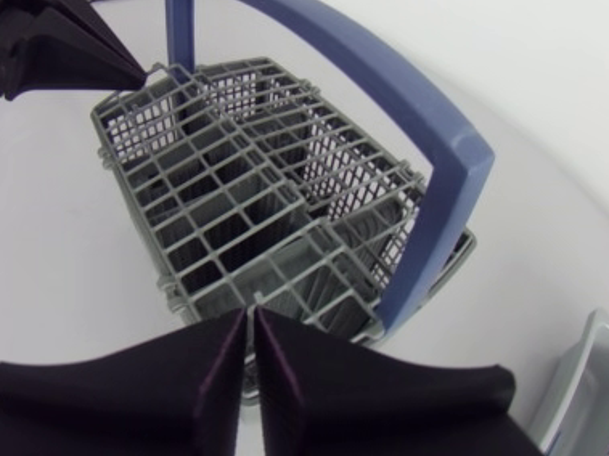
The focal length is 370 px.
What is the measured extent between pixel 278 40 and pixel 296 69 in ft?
0.345

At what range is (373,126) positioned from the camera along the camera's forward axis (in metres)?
0.432

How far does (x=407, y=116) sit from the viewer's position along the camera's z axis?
0.094m

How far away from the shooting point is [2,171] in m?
0.318

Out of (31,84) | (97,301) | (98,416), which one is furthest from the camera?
(97,301)

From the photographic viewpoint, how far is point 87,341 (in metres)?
0.233

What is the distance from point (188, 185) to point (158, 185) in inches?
0.78

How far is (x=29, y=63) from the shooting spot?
140 mm

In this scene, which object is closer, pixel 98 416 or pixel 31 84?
pixel 98 416

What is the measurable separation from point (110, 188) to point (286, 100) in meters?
0.207

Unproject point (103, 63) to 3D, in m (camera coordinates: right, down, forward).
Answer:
(-0.107, -0.091, 0.163)

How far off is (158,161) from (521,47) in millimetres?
525

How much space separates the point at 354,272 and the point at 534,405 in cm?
24.4

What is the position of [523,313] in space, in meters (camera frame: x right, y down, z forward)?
(0.212, 0.082, 0.300)

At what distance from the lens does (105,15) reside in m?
0.601

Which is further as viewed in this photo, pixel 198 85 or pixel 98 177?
pixel 98 177

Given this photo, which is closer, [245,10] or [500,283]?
[500,283]

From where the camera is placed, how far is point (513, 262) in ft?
1.098

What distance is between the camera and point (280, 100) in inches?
9.08

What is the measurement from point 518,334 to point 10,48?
1.374ft

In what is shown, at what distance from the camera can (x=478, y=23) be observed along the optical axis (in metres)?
0.454

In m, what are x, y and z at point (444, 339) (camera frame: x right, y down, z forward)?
(0.117, 0.091, 0.277)

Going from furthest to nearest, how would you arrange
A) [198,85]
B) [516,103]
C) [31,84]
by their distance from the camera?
[516,103], [198,85], [31,84]
